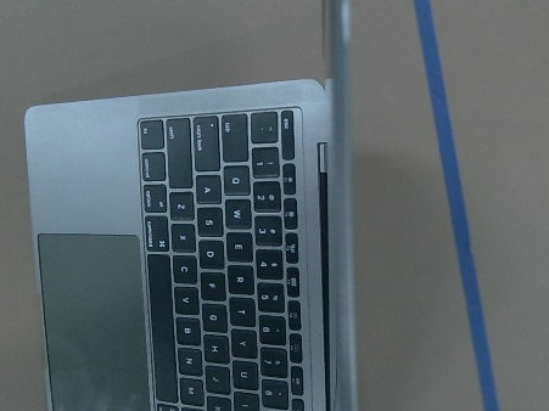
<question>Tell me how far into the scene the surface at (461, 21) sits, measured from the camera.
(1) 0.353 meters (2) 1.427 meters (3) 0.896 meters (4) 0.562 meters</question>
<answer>(1)</answer>
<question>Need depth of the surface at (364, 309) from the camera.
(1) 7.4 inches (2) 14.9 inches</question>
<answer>(2)</answer>
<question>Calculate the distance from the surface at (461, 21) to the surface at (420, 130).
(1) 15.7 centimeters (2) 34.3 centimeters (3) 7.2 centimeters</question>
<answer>(3)</answer>
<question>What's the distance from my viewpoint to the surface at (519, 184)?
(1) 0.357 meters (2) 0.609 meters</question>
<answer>(1)</answer>
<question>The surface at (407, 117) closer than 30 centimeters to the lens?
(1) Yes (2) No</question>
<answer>(2)</answer>
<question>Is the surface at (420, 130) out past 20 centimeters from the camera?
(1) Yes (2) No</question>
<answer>(1)</answer>
